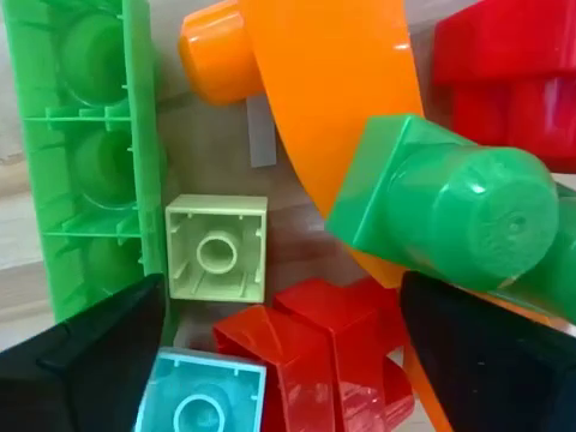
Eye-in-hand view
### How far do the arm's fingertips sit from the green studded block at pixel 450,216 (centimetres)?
5.3 centimetres

